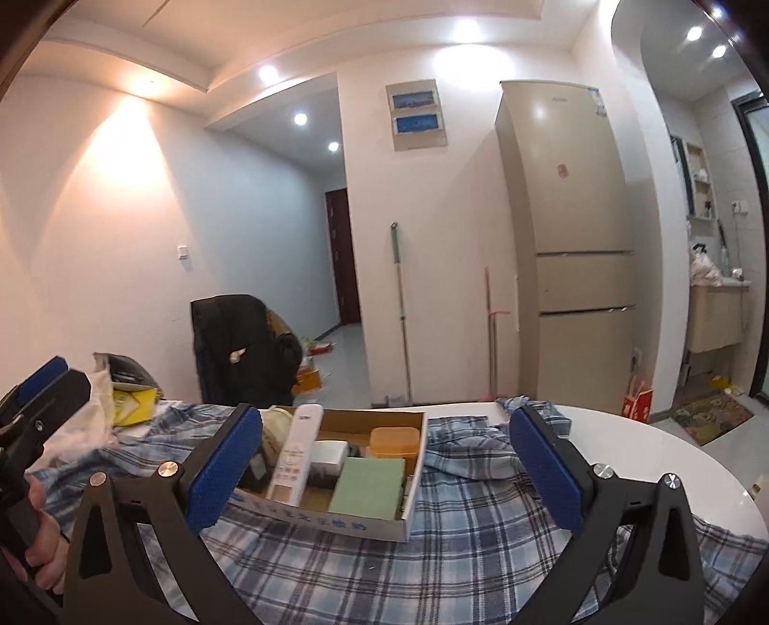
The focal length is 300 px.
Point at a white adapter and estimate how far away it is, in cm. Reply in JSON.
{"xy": [330, 451], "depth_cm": 32.1}
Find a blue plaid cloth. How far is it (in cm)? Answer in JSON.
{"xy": [433, 568], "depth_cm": 18.2}
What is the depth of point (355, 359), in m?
3.05
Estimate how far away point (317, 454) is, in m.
0.31
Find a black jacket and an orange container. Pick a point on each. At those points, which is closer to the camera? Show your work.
Black jacket: at (241, 346), depth ≈ 145.7 cm
Orange container: at (394, 440), depth ≈ 32.5 cm
Depths: 32.5 < 145.7
Closer: orange container
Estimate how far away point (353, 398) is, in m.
2.14
